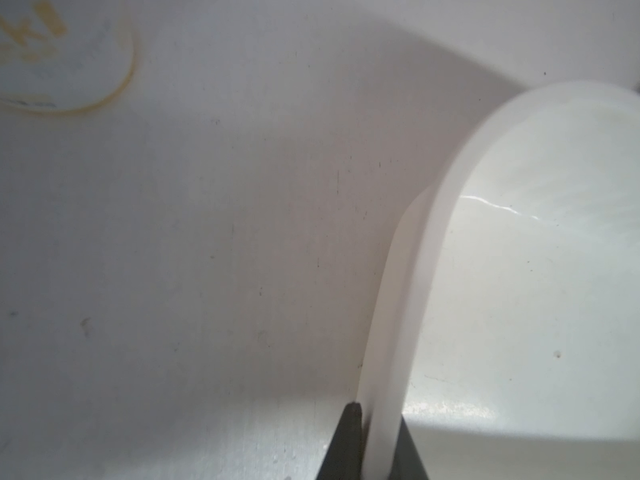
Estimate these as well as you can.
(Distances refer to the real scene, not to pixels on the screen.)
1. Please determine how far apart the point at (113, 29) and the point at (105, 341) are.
9.4 centimeters
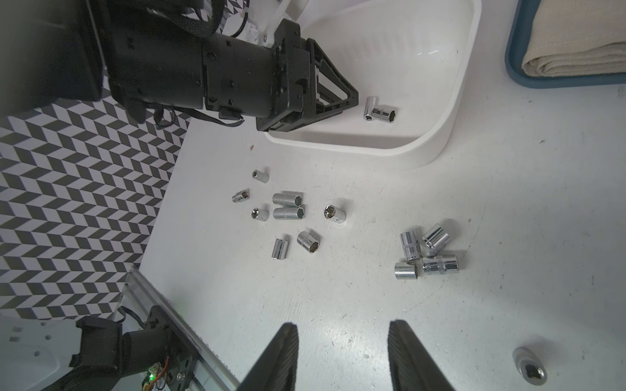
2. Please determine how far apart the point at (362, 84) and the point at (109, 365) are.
49.6 centimeters
